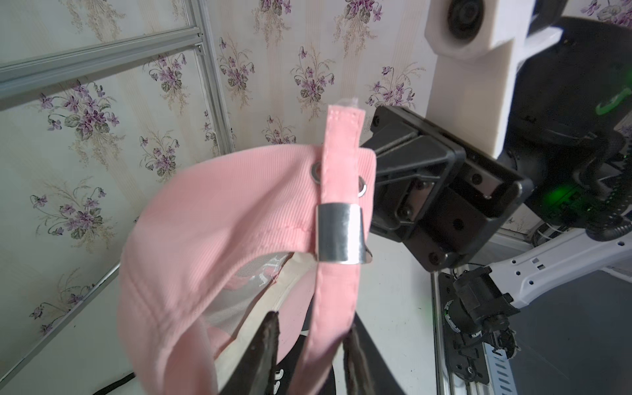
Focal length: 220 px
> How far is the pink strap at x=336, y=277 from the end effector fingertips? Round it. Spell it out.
three centimetres
